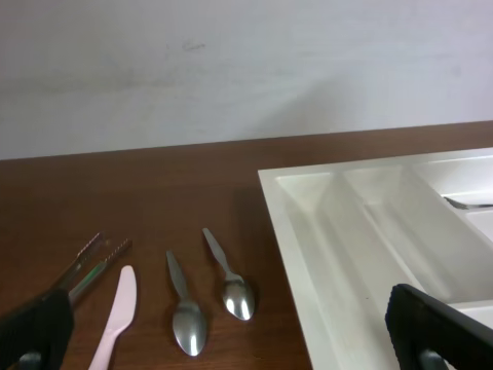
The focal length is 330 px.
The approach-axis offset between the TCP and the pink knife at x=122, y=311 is 15.0 centimetres.
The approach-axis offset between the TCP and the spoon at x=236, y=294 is 15.4 centimetres.
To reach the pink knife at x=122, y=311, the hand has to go left.
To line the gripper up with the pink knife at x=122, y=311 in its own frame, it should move 9.9 centimetres left and 16.4 centimetres down.
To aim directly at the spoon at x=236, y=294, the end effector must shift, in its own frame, down.
